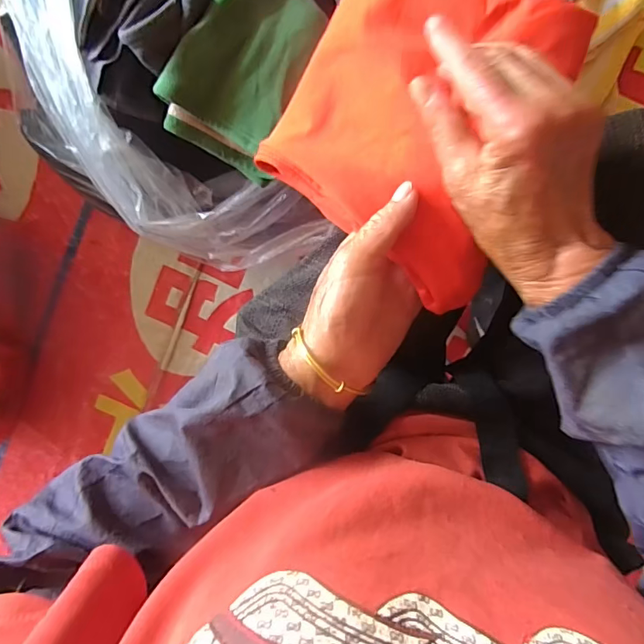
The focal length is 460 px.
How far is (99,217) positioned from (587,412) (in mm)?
822

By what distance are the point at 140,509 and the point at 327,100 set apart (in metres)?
0.286

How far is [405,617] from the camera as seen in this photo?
18.2 cm

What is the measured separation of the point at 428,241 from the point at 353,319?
0.067 metres

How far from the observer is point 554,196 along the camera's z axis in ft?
0.746

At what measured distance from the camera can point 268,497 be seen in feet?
0.856

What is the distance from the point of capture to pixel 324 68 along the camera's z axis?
0.304 m

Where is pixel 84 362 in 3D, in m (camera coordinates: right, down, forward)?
(-0.447, 0.075, 0.888)

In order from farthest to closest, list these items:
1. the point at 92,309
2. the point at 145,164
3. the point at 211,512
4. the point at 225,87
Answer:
1. the point at 92,309
2. the point at 145,164
3. the point at 225,87
4. the point at 211,512

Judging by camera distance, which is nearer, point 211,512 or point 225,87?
point 211,512

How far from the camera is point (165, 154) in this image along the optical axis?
603mm

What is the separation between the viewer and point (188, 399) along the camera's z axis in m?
0.299

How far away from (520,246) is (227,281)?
64.5 centimetres

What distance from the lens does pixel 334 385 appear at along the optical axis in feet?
0.862

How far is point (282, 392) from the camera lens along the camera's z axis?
0.844ft

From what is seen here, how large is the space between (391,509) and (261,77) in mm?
451

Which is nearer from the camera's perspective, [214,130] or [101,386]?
[214,130]

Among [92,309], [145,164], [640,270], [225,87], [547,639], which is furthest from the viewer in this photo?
[92,309]

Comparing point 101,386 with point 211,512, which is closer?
point 211,512

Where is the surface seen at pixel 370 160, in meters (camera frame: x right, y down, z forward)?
(0.031, -0.099, 0.281)

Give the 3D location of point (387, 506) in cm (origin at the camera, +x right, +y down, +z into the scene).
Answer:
(3.5, 9.7, 24.3)

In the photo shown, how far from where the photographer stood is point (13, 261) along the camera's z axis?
766mm

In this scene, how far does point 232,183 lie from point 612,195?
440 millimetres
